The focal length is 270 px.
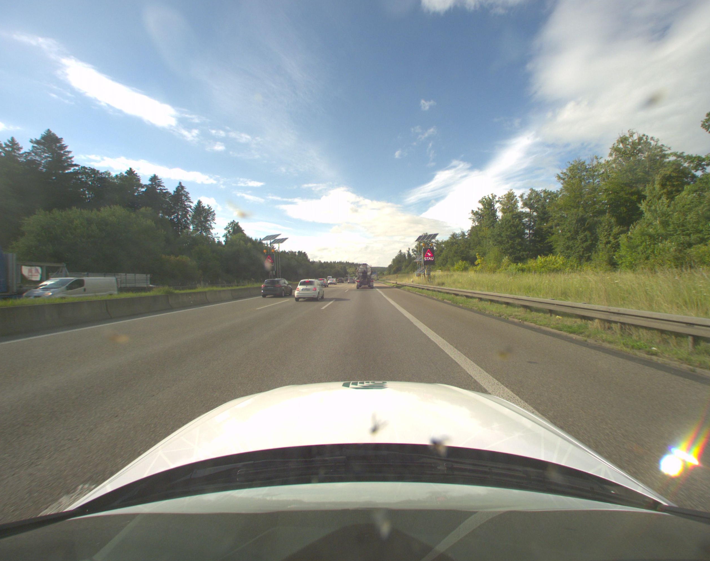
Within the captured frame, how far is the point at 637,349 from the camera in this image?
5131 mm

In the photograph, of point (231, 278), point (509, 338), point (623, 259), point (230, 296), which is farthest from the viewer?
point (231, 278)

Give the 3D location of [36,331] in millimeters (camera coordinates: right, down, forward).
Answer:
(-9928, 1575, 8702)

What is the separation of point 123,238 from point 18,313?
34056mm

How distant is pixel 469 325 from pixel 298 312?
24.7ft

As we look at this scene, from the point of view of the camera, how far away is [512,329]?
7.59 meters

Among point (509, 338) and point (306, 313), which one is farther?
point (306, 313)

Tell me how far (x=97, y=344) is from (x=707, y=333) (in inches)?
489

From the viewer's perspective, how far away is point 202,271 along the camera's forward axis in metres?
59.1

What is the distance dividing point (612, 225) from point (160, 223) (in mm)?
97203

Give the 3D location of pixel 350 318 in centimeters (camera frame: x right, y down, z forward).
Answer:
(-16, 142, 1026)

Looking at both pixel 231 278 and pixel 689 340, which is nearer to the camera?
pixel 689 340

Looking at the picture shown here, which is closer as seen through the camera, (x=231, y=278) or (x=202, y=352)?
(x=202, y=352)

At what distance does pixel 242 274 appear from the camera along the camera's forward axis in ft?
248

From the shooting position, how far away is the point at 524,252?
5980cm

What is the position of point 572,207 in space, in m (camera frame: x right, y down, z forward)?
(45.48, -15.00, 55.56)

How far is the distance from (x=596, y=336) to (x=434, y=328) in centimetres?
370

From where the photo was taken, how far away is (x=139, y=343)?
22.0 feet

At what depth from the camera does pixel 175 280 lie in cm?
5071

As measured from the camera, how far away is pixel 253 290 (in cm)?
2625

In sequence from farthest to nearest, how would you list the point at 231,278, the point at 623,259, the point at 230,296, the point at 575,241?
the point at 231,278, the point at 575,241, the point at 623,259, the point at 230,296

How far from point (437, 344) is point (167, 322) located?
9.60m

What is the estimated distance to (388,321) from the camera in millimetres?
9421
